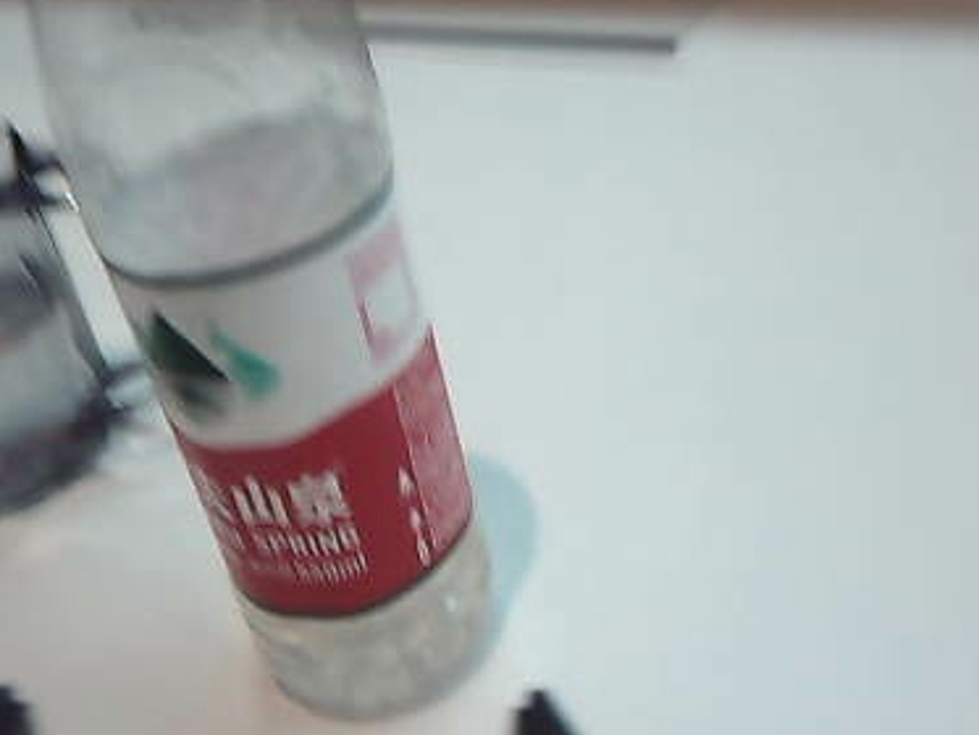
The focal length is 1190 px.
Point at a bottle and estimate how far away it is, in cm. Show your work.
Location: (208, 80)
Opposite edges: (79, 209), (384, 128)
Apparent span = sqrt((384 - 79)^2 + (209 - 128)^2) = 316 px
Actual span ≈ 5.9 cm
Distance from the camera = focal length * actual span / apparent span = 1190 * 5.9 / 316 = 22.2 cm
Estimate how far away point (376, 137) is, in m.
0.226
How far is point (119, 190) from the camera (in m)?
0.216
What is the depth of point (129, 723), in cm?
30.6
